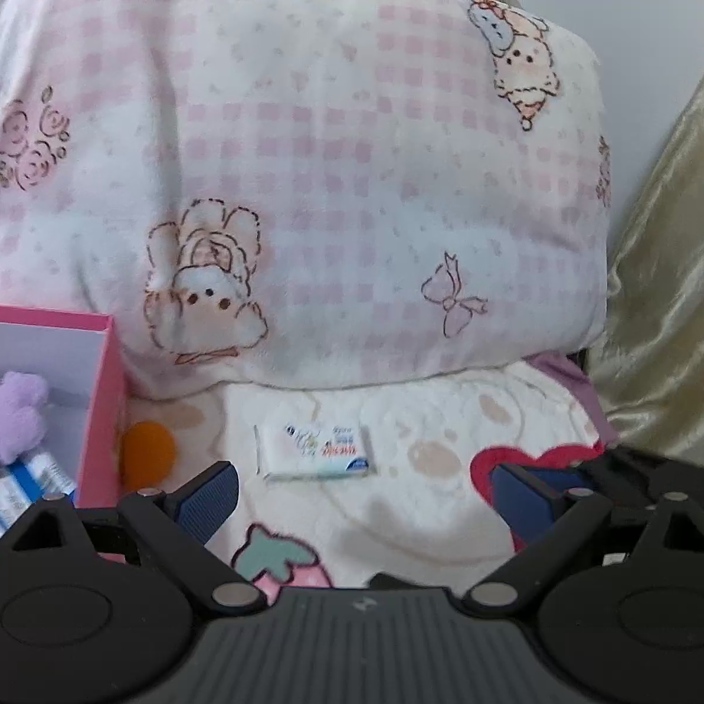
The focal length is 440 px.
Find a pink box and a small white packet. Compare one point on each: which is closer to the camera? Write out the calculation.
Pink box: pixel (101, 425), depth ~ 21.2 cm
Small white packet: pixel (317, 451), depth ~ 32.2 cm
Depths: 21.2 < 32.2
Closer: pink box
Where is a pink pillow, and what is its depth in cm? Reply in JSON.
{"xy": [297, 195], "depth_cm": 31.4}
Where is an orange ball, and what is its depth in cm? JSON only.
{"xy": [147, 451], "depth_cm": 27.7}
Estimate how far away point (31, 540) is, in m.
0.067
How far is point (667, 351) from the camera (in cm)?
67.5
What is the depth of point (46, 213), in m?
0.248
